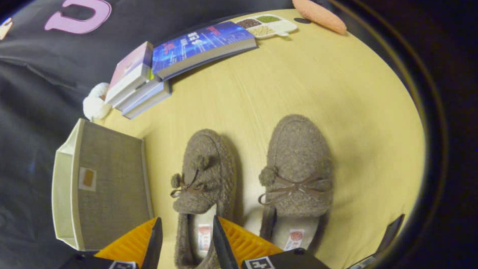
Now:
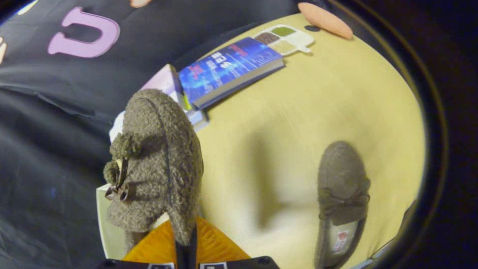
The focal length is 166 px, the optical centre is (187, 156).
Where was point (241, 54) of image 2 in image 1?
[214, 34]
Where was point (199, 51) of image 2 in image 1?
[182, 32]
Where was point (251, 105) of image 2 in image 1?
[214, 81]
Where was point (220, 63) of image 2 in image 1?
[192, 40]
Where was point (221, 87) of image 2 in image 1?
[184, 60]
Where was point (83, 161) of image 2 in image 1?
[55, 128]
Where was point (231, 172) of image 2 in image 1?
[180, 144]
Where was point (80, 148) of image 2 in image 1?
[55, 119]
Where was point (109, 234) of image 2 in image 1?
[60, 198]
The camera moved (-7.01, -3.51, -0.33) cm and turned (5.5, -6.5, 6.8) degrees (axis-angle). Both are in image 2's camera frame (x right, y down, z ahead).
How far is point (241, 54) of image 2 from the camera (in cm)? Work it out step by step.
Same point in image 1: (214, 34)
Lens distortion: too large to triangulate
Estimated depth ≈ 33.3 cm
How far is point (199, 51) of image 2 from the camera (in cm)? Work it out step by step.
Same point in image 1: (182, 32)
Lens distortion: too large to triangulate
Estimated depth ≈ 60.3 cm
